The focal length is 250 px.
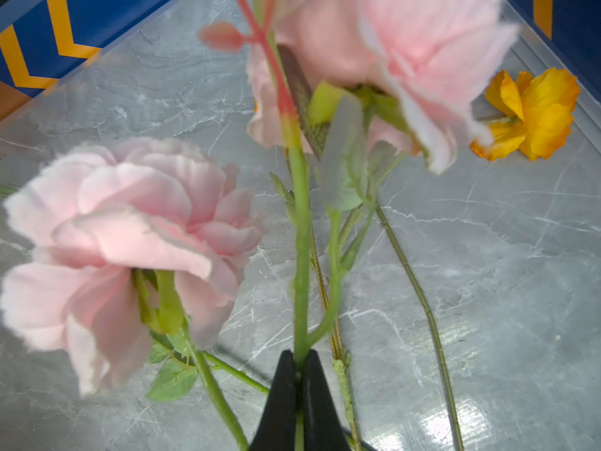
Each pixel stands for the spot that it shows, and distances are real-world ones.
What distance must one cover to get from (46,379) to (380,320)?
0.352 m

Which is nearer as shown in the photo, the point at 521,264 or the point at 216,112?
the point at 521,264

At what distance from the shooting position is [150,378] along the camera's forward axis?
9.72 inches

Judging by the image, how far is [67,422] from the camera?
0.260 metres

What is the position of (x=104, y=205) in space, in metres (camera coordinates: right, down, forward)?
(-0.053, -0.005, 0.068)

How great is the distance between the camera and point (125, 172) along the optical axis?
0.069 metres

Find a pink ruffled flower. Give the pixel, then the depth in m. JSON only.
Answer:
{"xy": [123, 249], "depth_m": 0.068}

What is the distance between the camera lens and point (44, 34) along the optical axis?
1.074 feet

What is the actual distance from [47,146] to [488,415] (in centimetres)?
54.1

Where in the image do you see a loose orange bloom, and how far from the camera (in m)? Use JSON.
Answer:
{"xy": [532, 113], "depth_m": 0.189}

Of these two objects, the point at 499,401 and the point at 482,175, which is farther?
the point at 482,175

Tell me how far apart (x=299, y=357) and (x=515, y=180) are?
221 mm

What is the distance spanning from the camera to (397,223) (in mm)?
217

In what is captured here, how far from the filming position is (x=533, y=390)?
181mm

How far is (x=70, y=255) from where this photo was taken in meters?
0.070

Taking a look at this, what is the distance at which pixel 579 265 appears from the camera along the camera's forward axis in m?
0.186

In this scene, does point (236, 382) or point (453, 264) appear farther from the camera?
point (236, 382)

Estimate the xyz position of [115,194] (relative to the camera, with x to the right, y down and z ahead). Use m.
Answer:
(-0.051, -0.008, 0.069)

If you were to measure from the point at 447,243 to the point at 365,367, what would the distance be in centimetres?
11.4
